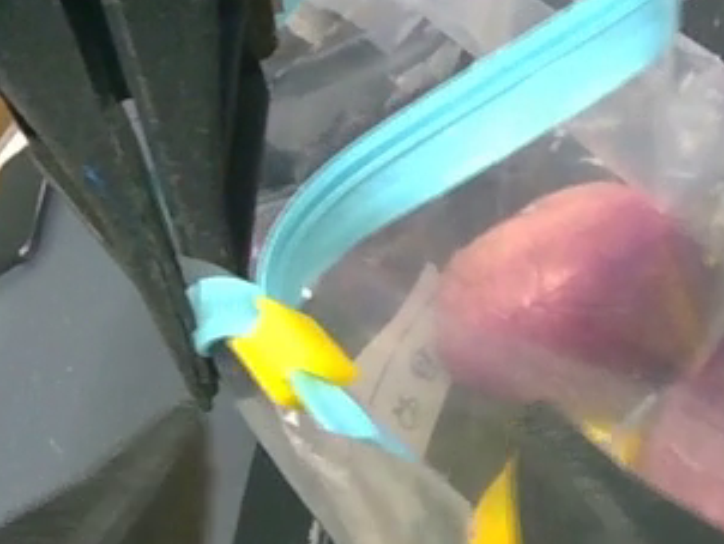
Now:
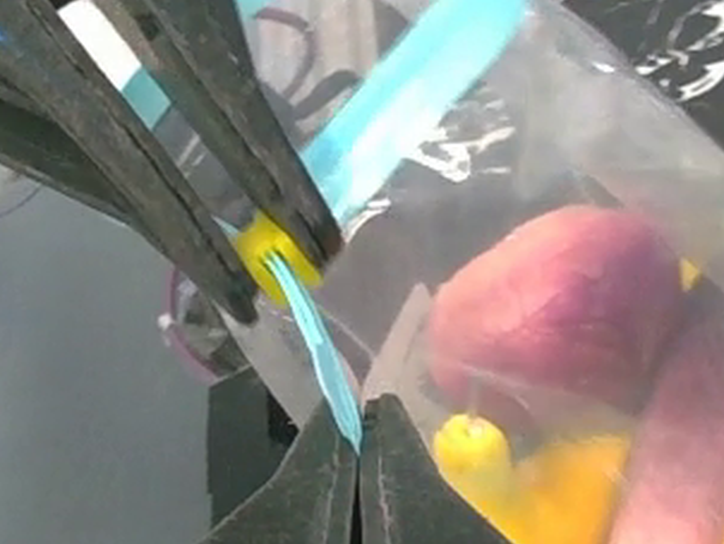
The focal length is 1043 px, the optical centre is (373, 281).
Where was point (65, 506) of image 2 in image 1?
[140, 409]
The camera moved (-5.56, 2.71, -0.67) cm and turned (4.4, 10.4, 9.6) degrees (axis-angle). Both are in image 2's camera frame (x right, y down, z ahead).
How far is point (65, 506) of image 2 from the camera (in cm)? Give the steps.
Match in image 1: (140, 409)
Lens distortion: small
Corrected for the turn = (140, 409) rotated by (-4.4, -10.4, -9.6) degrees = (-40, 558)
Parallax in x = -40 - 65 = -105 px
Pixels from centre = -40 - 373 = -413 px
Depth = (focal length * move right - pixels from centre * move ahead) / parallax = (1043 * (-5.56) - (-413) * (-0.67)) / (-105) = (-5799.08 - 276.71) / (-105) = -6075.79 / (-105) = 57.9 cm
